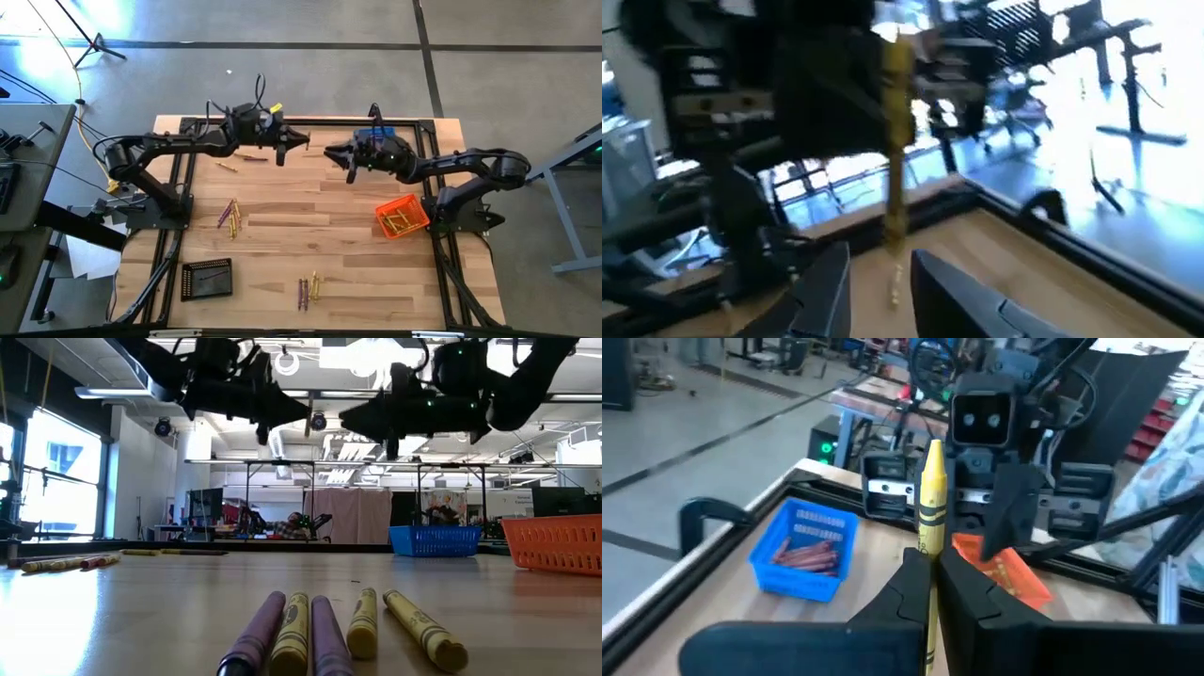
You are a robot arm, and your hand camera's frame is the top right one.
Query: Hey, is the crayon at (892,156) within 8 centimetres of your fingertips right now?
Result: yes
